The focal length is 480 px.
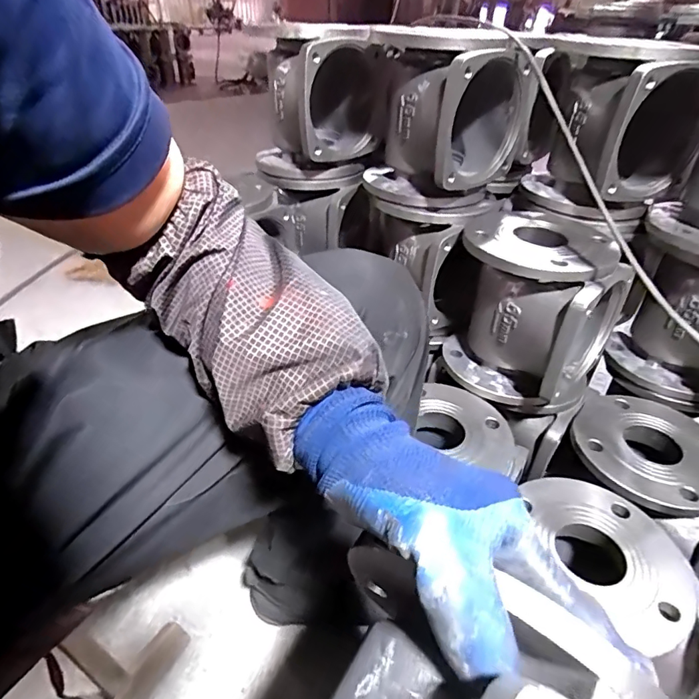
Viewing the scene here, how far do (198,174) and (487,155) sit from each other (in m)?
0.49

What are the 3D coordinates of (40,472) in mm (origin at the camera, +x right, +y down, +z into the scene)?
(-200, 79, 312)

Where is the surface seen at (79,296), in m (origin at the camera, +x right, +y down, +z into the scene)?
(-0.714, -0.140, 1.270)

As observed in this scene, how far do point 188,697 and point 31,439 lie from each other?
1.283 feet

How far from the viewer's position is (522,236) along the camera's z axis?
1.924ft

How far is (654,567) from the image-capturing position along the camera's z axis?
1.473ft

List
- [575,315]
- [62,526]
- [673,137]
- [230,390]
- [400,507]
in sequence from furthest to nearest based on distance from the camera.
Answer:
1. [673,137]
2. [575,315]
3. [62,526]
4. [230,390]
5. [400,507]

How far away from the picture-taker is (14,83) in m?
0.17

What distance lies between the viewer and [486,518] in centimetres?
21.0

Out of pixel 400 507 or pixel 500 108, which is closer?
pixel 400 507

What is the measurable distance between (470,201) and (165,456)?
535mm

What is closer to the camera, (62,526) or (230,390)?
(230,390)

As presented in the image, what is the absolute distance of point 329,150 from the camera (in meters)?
0.70

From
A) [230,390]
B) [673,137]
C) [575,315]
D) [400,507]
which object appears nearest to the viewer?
[400,507]

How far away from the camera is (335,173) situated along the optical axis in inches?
29.15

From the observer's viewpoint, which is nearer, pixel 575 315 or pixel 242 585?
pixel 575 315

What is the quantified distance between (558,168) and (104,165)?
2.060 ft

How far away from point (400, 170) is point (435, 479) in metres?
0.56

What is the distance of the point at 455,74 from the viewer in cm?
53.6

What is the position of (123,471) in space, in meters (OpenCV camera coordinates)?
(-0.152, 0.082, 0.323)

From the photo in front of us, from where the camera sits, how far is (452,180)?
0.59m

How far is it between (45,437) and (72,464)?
0.082ft

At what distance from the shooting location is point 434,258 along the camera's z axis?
62.8 centimetres
